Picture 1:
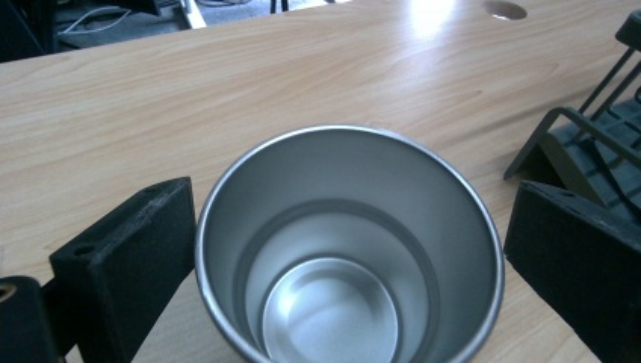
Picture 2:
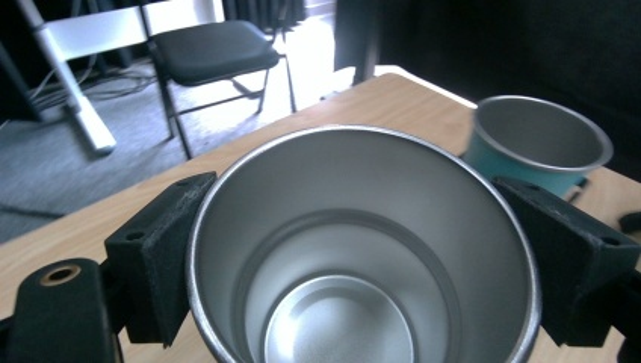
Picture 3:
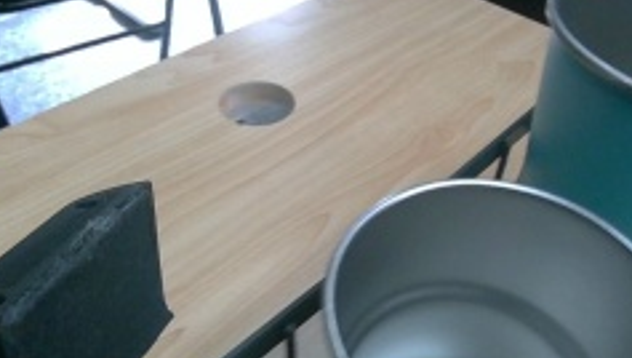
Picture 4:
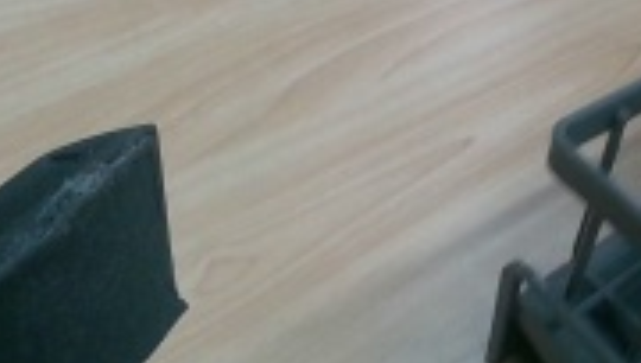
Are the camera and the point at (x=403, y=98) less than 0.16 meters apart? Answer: No.
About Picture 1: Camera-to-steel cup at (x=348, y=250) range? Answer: The camera sees the steel cup at (x=348, y=250) at a depth of 0.131 meters.
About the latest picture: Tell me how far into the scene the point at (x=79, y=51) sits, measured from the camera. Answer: From the look of it, the point at (x=79, y=51) is 0.330 meters from the camera.
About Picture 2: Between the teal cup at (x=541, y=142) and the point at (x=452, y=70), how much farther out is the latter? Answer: The extra depth of the point at (x=452, y=70) over the teal cup at (x=541, y=142) is 1.137 meters.
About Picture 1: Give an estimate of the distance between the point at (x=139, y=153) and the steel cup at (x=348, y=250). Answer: The 3D distance between the point at (x=139, y=153) and the steel cup at (x=348, y=250) comes to 0.158 meters.
